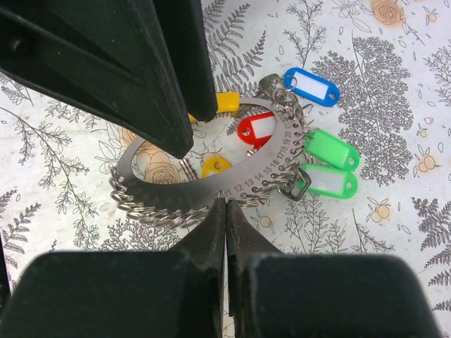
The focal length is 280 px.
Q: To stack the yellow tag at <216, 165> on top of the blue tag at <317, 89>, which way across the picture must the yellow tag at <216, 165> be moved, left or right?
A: right
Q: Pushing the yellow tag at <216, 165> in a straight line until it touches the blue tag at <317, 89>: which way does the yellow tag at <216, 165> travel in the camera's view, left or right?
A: right
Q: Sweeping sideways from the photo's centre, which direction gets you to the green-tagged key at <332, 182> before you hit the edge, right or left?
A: right
